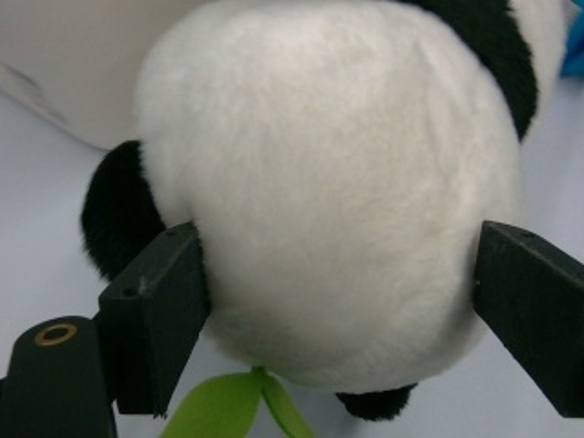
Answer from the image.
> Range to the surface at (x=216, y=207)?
8.9 centimetres
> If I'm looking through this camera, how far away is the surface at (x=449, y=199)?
8.8 centimetres
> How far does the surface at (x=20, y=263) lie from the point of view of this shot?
21.4 centimetres
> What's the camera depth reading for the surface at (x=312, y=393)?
18.2 centimetres
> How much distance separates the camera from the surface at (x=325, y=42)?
8.3 centimetres
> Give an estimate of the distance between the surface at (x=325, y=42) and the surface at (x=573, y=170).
22.9 centimetres
